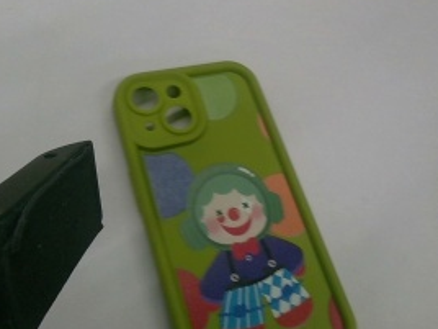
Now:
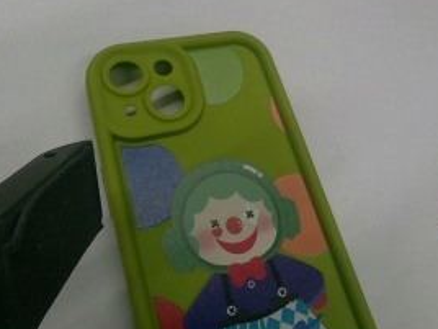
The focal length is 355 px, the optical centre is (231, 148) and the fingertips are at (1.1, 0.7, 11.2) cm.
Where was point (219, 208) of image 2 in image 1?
[222, 201]
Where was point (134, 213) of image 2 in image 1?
[158, 206]
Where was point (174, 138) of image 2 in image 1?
[184, 147]
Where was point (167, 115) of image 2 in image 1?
[178, 129]
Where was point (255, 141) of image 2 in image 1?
[247, 149]
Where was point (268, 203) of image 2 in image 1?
[259, 197]
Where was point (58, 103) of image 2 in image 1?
[89, 120]
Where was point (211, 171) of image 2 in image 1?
[214, 172]
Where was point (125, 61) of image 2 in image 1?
[143, 87]
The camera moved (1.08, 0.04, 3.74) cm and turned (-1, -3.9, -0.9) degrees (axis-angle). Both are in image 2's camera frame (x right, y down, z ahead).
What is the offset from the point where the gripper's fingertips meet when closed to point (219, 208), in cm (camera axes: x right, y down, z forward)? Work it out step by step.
In image 1: (222, 201)
Lens distortion: small
With the camera's turn undone = (222, 201) rotated by (1, 3.9, 0.9) degrees = (245, 195)
Disparity in x = 245 - 219 = 26 px
Pixels from centre = 245 - 231 = 14 px
Depth = (focal length × move right - pixels from centre × move ahead) / disparity = (355 × 1.08 - 14 × 3.74) / 26 = (383.4 - 52.36) / 26 = 331.04 / 26 = 12.7 cm
Right of the camera = (x - centre x) × depth / focal length = (219 - 231) × 12.7 / 355 = -0.4 cm
Down from the camera = (y - centre y) × depth / focal length = (208 - 148) × 12.7 / 355 = 2.1 cm
From the fingertips = (right, down, depth) - fingertips = (-0.4, 2.1, 12.7) - (1.1, 0.7, 11.2) = (-1.5, 1.4, 1.5) cm
Between the fingers? no
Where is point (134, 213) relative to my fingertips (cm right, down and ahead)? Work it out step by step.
In image 1: (158, 206)
Lens distortion: small
With the camera's turn undone = (158, 206) rotated by (1, 3.9, 0.9) degrees = (182, 198)
Disparity in x = 182 - 134 = 48 px
Pixels from centre = 182 - 231 = -49 px
Depth = (focal length × move right - pixels from centre × move ahead) / disparity = (355 × 1.08 - (-49) × 3.74) / 48 = (383.4 - (-183.26)) / 48 = 566.66 / 48 = 11.8 cm
Right of the camera = (x - centre x) × depth / focal length = (134 - 231) × 11.8 / 355 = -3.2 cm
Down from the camera = (y - centre y) × depth / focal length = (213 - 148) × 11.8 / 355 = 2.2 cm
From the fingertips = (right, down, depth) - fingertips = (-3.2, 2.2, 11.8) - (1.1, 0.7, 11.2) = (-4.3, 1.5, 0.6) cm
Between the fingers? maybe
